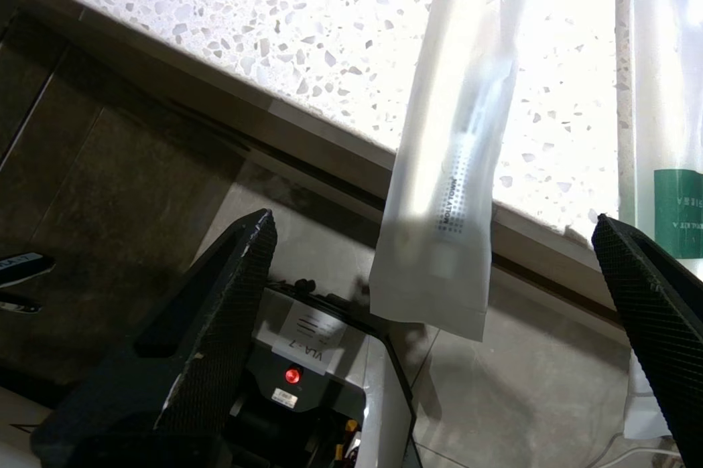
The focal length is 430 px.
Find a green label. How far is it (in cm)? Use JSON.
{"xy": [685, 198], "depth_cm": 13.9}
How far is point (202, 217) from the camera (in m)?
0.945
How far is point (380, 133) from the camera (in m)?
0.152
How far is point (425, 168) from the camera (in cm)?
14.2
